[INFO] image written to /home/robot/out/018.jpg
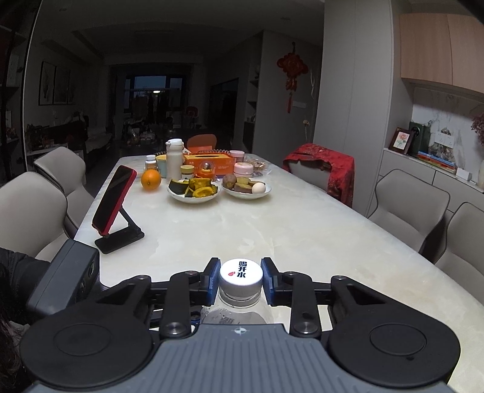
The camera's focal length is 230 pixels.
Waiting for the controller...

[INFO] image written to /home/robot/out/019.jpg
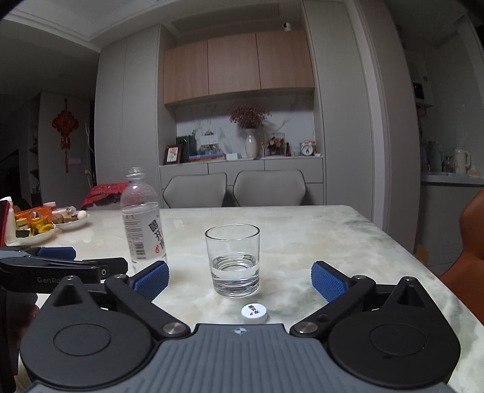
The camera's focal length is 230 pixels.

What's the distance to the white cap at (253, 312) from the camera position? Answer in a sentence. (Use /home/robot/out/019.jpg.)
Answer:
Relative to the camera, the white cap at (253, 312) sits at a depth of 22.4 centimeters.
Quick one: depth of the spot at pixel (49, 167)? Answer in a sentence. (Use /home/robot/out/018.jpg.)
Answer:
The camera sees the spot at pixel (49, 167) at a depth of 71.4 centimeters.
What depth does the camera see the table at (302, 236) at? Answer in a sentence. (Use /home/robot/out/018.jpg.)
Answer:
The table at (302, 236) is at a depth of 55.8 centimeters.
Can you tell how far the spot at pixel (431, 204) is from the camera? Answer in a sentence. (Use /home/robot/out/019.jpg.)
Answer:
The distance between the lens and the spot at pixel (431, 204) is 124.0 centimeters.
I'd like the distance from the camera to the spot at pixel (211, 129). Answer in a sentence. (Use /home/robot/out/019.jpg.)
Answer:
Measured from the camera, the spot at pixel (211, 129) is 191.5 centimeters away.
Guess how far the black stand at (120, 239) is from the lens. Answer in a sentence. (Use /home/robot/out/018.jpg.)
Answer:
The depth of the black stand at (120, 239) is 44.6 centimeters.
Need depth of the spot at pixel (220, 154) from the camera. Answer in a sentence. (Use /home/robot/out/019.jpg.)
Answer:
The distance between the lens and the spot at pixel (220, 154) is 179.3 centimeters.
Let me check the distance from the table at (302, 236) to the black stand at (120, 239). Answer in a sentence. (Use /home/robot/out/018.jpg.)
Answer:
The segment joining the table at (302, 236) and the black stand at (120, 239) has a length of 43.8 centimeters.
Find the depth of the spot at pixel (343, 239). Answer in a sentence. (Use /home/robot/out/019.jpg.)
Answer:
The camera's distance to the spot at pixel (343, 239) comes out to 45.2 centimeters.
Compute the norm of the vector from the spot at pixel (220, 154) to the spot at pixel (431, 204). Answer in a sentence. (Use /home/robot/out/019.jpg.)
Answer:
The spot at pixel (220, 154) and the spot at pixel (431, 204) are 173.7 centimeters apart.
